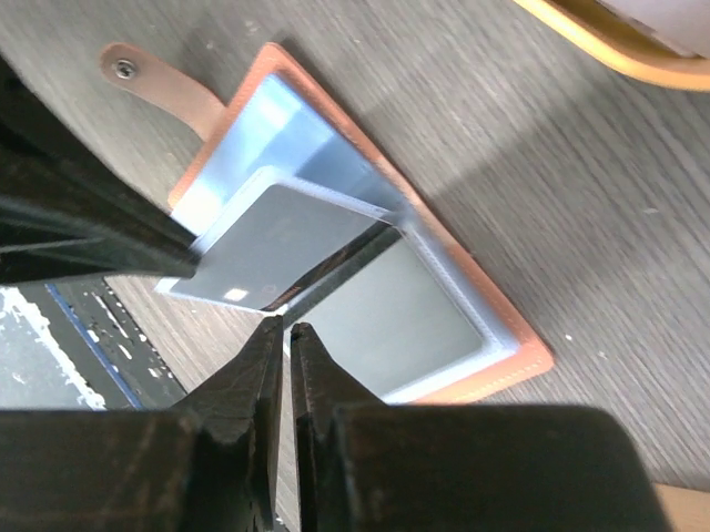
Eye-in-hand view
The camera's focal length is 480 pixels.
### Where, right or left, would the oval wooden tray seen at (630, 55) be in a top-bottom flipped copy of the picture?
right

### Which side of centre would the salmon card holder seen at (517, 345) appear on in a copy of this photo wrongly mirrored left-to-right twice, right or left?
right

